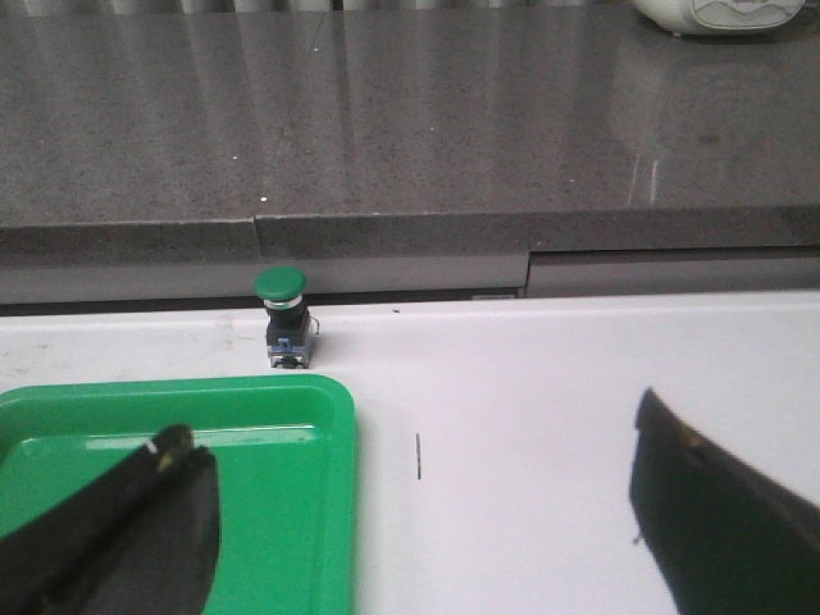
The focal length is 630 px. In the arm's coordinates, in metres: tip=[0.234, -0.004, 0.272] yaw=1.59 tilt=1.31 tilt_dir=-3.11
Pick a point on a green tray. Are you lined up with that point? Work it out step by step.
Green tray: at (279, 432)
Going straight down, the gripper lands: below the image
Error right in the image ≈ -0.110 m
Error up in the image ≈ 0.232 m
Image right, in the arm's axes = (cos(yaw), sin(yaw)) = (cos(1.59), sin(1.59)) = (-0.019, 1.000)
Image up, in the arm's axes = (-sin(yaw), cos(yaw)) = (-1.000, -0.019)
Move = error right · image right + error up · image up = -0.110 · (-0.019, 1.000) + 0.232 · (-1.000, -0.019) = (-0.230, -0.114) m
Target = tip + move = (0.234, -0.004) + (-0.230, -0.114) = (0.004, -0.118) m
Distance to move = √((-0.230)² + (-0.114)²) = 0.257 m
Lined up (within 0.02 m)? 0.257 ≥ 0.02, so no
